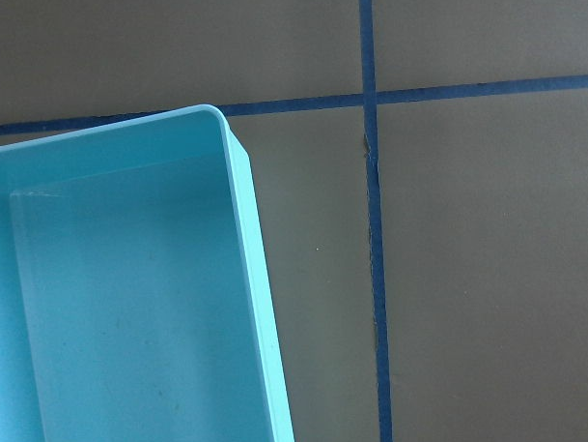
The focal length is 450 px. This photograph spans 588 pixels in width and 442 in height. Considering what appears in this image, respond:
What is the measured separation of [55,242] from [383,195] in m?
0.290

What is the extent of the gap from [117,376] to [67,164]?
18.6cm

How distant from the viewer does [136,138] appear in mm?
312

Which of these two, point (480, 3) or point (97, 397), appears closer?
point (480, 3)

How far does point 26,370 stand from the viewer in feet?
1.284

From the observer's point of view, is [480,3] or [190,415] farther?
[190,415]

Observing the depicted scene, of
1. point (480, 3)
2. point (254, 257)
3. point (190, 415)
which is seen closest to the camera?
point (254, 257)

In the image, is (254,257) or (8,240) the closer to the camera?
(254,257)

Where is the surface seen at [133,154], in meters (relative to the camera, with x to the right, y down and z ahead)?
(-0.125, -0.052, 0.349)

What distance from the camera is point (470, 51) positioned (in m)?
0.358

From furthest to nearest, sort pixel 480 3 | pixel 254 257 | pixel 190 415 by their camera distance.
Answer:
pixel 190 415, pixel 480 3, pixel 254 257

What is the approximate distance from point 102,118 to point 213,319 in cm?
20.2

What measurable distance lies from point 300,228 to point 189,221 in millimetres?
95

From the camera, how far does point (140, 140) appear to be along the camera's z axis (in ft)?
1.045

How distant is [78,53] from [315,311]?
1.012ft

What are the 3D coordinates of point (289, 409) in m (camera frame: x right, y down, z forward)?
(-0.004, 0.158, 0.374)

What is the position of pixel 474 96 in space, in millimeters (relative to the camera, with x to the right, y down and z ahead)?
(145, -100, 358)

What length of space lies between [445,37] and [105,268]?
0.346 metres

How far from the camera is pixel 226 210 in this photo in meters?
0.379

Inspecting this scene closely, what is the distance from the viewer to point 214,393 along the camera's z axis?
0.381 m

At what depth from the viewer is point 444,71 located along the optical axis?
14.19 inches

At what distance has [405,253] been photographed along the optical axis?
365 millimetres

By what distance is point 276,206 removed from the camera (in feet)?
1.238
